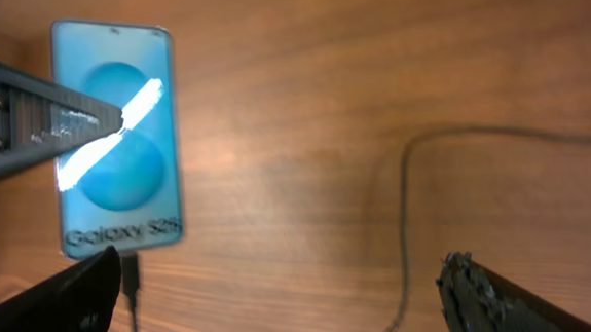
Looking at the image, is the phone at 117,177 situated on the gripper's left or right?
left
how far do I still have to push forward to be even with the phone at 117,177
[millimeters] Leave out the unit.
104
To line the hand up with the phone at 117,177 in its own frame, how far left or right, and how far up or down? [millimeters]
100 to the left; 31 down
